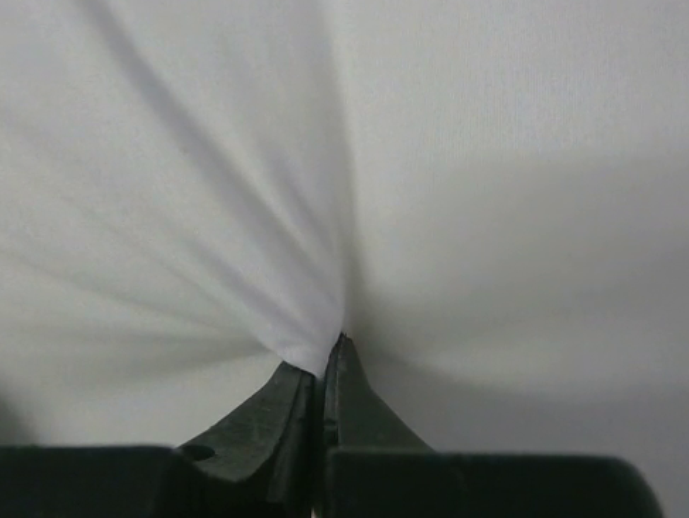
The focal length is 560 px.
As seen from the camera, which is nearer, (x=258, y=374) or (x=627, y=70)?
(x=627, y=70)

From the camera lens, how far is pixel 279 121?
149 millimetres

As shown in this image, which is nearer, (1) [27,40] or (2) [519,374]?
(1) [27,40]

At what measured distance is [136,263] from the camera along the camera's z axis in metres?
0.16

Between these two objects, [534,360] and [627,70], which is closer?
[627,70]

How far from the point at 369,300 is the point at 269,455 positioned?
0.309ft

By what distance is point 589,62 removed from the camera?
0.460 ft

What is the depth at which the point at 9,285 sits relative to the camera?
170mm

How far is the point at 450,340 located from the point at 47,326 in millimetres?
126

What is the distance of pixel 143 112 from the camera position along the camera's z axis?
0.15m

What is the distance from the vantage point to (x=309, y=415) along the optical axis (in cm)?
9.1

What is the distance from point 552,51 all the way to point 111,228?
127mm

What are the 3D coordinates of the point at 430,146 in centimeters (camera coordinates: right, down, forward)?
(2.3, -3.0, 14.9)

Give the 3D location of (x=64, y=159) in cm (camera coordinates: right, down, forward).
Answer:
(-7.7, -2.7, 15.3)

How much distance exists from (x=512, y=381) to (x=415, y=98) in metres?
0.09

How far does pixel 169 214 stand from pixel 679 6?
0.14 metres

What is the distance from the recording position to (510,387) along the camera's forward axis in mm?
174

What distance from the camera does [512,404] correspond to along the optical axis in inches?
6.91

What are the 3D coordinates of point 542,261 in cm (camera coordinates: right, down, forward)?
(5.6, 0.1, 15.7)

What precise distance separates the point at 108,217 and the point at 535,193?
0.12 meters

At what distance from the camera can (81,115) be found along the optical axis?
14.9 centimetres
